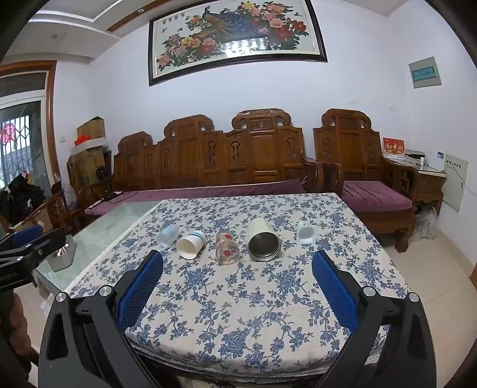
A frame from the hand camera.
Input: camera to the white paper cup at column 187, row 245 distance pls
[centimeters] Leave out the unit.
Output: 51.3
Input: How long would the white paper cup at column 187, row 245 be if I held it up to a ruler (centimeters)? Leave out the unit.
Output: 9.9
